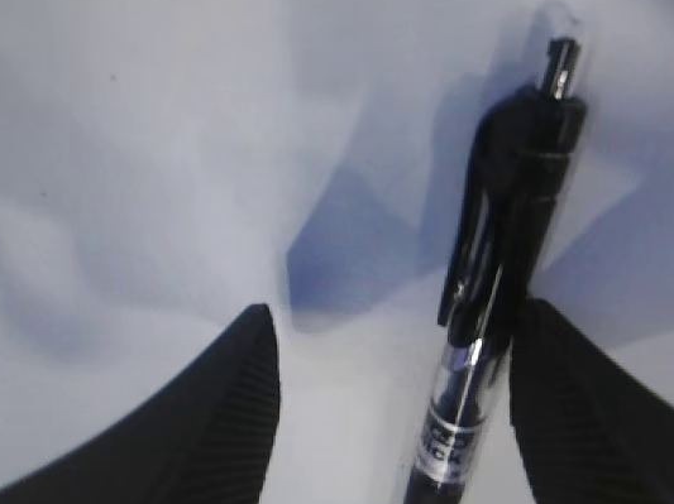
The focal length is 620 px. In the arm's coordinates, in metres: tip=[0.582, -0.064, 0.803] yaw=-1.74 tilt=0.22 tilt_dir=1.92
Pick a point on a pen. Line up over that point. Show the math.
Pen: at (507, 250)
Going straight down, the gripper lands at: (393, 302)
Gap right in the image ≈ 0.021 m
Gap up in the image ≈ 0.020 m
Image right, in the arm's axes = (cos(yaw), sin(yaw)) = (cos(-1.74), sin(-1.74)) = (-0.168, -0.986)
Image up, in the arm's axes = (-sin(yaw), cos(yaw)) = (0.986, -0.168)
Move = gap right × image right + gap up × image up = 0.021 × (-0.168, -0.986) + 0.020 × (0.986, -0.168) = (0.016, -0.024) m
New position = tip + move = (0.582, -0.064) + (0.016, -0.024) = (0.598, -0.088) m
Length of the move = √(0.016² + (-0.024)²) = 0.029 m
Lined up to begin with (within 0.02 m)? 0.029 ≥ 0.02, so no
